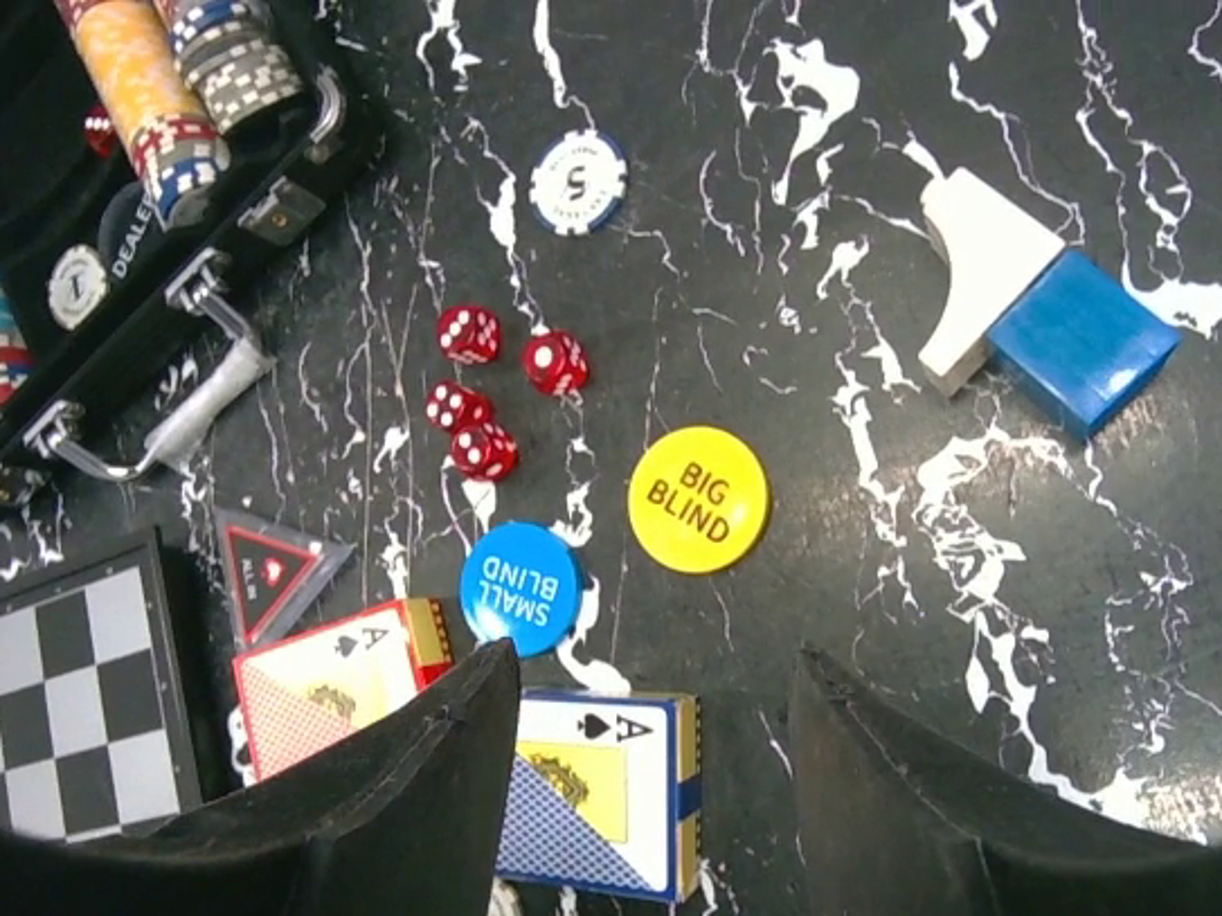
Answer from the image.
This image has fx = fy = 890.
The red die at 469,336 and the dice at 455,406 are 26 mm apart.
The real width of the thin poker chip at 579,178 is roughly 39 mm.
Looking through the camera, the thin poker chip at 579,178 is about 330 mm away.
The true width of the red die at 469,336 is 22 mm.
